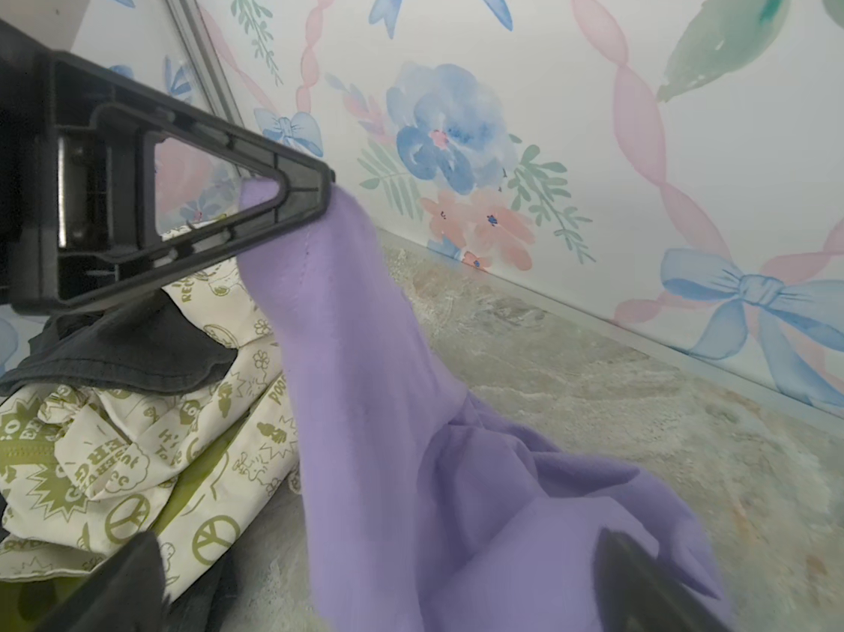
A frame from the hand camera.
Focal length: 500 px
- forward end effector travel left to the lavender cloth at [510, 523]: 14.9 centimetres.
- left/right shift for the lavender cloth: Right 8.3 centimetres.
- the dark garment at [160, 357] along-axis offset from the jaw tips: 28.8 centimetres.
